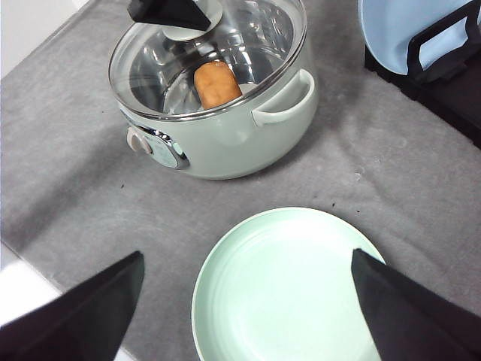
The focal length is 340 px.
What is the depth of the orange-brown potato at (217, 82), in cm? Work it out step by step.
Actual size ≈ 4.9 cm
Endpoints: (197, 90), (234, 76)
Size in the image = √((234 - 197)² + (90 - 76)²) = 40 px
Distance from the camera = focal length × actual size / size in the image = 340 × 4.9 / 40 = 41.7 cm
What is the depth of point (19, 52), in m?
0.758
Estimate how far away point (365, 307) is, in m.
0.112
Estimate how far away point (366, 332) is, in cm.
31.7
